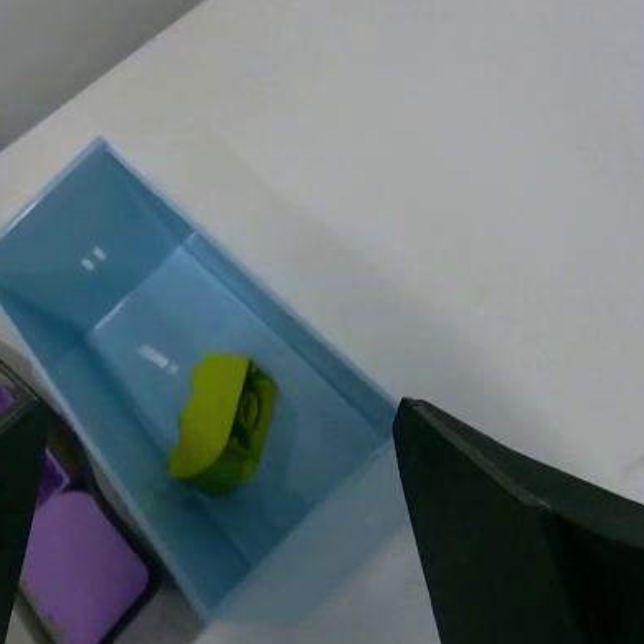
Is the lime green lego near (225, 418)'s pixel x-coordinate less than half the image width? yes
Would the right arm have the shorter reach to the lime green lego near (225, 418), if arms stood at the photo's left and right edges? no
